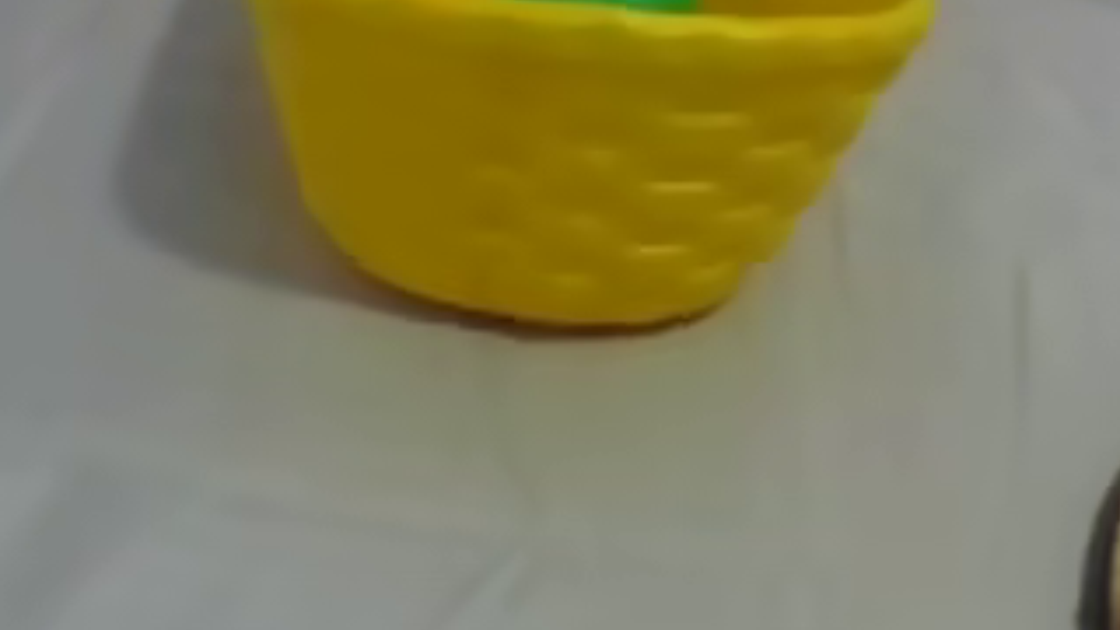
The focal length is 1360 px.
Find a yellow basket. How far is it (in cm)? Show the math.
Pixel: (565, 155)
Opposite edges: (267, 70), (897, 70)
Size in the image = 897 - 267 = 630 px
Real size ≈ 17.2 cm
Depth = focal length × real size / size in the image = 1360 × 17.2 / 630 = 37.1 cm
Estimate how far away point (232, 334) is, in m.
0.41
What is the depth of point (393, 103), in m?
0.34
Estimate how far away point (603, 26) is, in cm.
31.3
